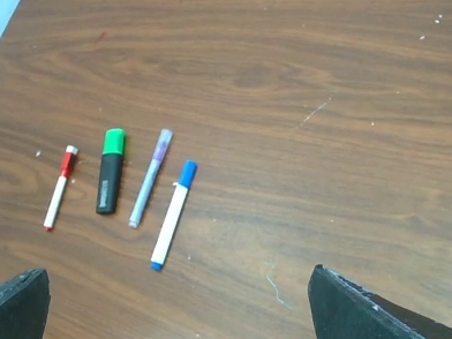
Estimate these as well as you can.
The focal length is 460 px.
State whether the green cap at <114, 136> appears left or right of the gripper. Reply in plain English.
From what I can see, left.
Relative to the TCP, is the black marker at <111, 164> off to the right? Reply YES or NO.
NO
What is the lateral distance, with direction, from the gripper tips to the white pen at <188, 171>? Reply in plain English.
Close to 0.9 cm right.
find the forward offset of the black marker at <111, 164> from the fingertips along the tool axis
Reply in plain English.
Approximately 31.5 cm.
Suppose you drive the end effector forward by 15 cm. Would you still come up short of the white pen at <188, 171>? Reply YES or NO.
YES
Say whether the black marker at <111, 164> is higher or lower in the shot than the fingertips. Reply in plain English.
In the shot, the black marker at <111, 164> appears higher than the fingertips.
